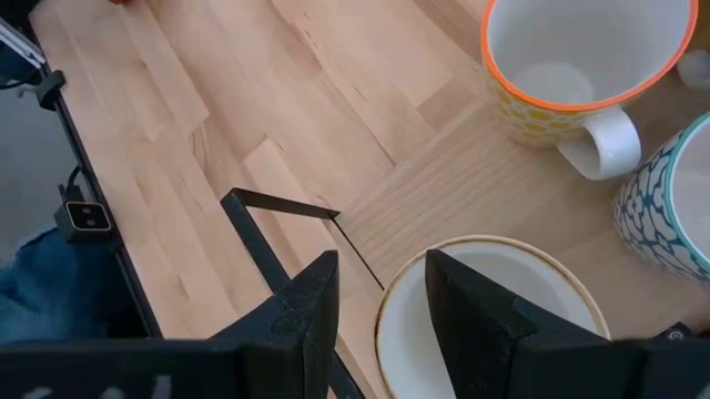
Between the blue-and-white patterned mug seen at (661, 204) and the cream mug seen at (511, 262), the one closer to the gripper's fingertips is the cream mug.
Toward the yellow patterned mug seen at (578, 53), the cream mug seen at (511, 262) needs a camera-frame move of 8cm right, 13cm up and 9cm forward.
